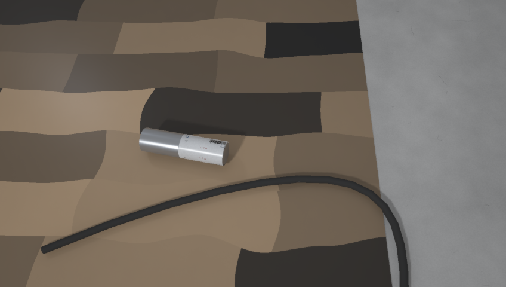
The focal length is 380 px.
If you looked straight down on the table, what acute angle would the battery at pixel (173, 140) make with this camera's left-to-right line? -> 13 deg.
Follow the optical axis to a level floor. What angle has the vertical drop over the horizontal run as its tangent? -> 59 deg.
